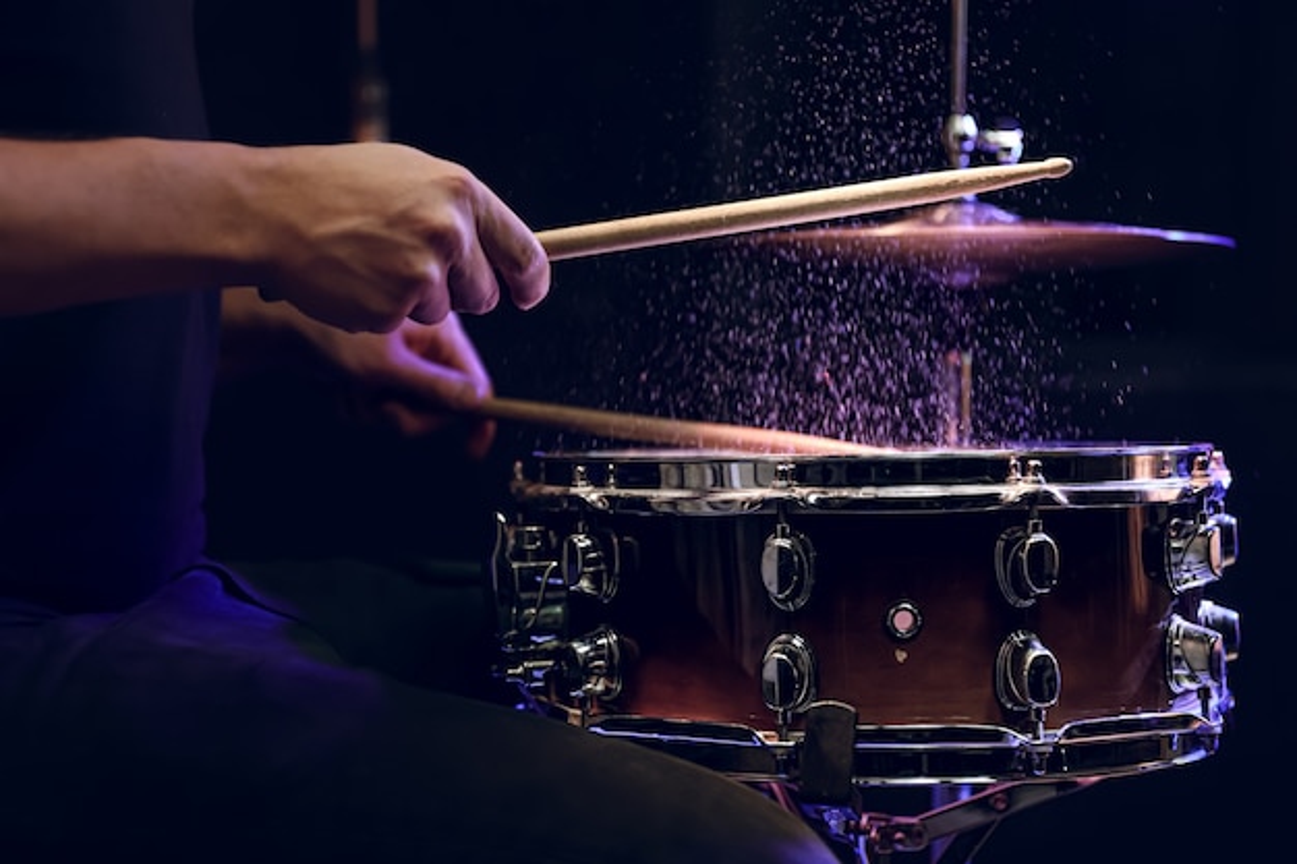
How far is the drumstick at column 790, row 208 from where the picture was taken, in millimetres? About 1305mm from the camera.
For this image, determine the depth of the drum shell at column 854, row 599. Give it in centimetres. It's 128cm away.
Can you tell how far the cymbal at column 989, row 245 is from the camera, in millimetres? It's about 1487mm away.
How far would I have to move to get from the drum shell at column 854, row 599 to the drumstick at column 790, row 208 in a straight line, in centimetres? Estimated: 21cm.
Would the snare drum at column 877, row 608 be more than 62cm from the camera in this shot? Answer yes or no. Yes
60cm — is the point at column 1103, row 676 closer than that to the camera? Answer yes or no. No
